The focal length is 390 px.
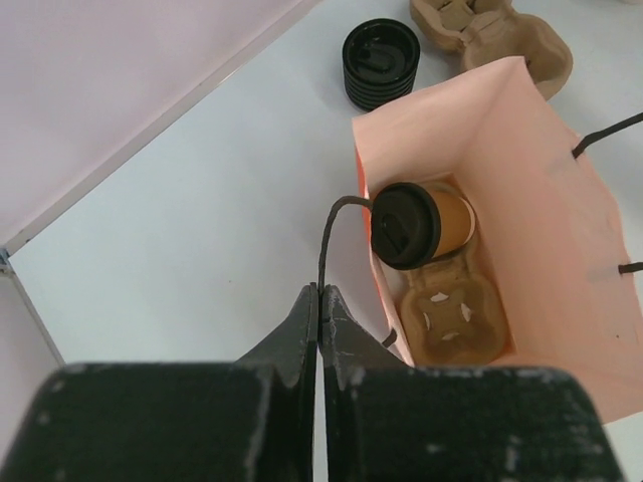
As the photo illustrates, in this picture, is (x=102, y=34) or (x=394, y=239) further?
(x=102, y=34)

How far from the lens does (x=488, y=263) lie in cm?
40.1

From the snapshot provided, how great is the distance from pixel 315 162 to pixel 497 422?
0.507 m

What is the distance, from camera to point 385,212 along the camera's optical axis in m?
0.362

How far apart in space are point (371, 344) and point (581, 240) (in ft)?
0.763

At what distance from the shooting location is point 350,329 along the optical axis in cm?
9.6

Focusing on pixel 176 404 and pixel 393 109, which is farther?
pixel 393 109

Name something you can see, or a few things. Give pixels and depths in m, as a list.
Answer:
- lidded takeout coffee (427, 223): 0.342 m
- orange paper bag (522, 151): 0.280 m

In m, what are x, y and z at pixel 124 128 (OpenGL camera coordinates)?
(-0.287, 0.166, -0.556)

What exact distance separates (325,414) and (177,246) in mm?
526

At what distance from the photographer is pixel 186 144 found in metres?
0.556

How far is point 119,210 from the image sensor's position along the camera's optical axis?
1.826ft

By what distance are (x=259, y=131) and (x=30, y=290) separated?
402 millimetres

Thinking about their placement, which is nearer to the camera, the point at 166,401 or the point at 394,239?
the point at 166,401

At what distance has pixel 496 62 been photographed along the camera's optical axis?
9.69 inches

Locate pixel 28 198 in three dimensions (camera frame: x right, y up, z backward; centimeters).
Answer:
(-41.8, 6.5, -54.8)

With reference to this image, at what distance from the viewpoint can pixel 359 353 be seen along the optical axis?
0.269 feet

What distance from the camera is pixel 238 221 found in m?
0.527
